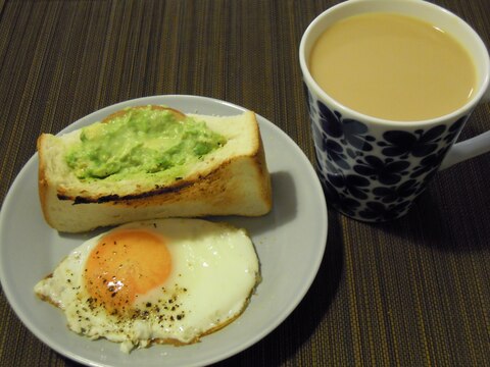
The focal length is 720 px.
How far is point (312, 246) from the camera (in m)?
0.358
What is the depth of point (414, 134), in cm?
31.1
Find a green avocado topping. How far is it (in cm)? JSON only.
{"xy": [141, 145], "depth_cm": 35.7}
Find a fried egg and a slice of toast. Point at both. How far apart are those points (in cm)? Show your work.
Fried egg: pixel (154, 282), depth: about 35.7 cm
Slice of toast: pixel (158, 196), depth: about 36.2 cm
Difference across the image: about 4.3 cm
Depth difference = 36.2 - 35.7 = 0.5 cm
Straight-line distance = sqrt(difference across the image^2 + depth difference^2) = sqrt(4.3^2 + 0.5^2) = 4.3 cm
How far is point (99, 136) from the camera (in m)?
0.362
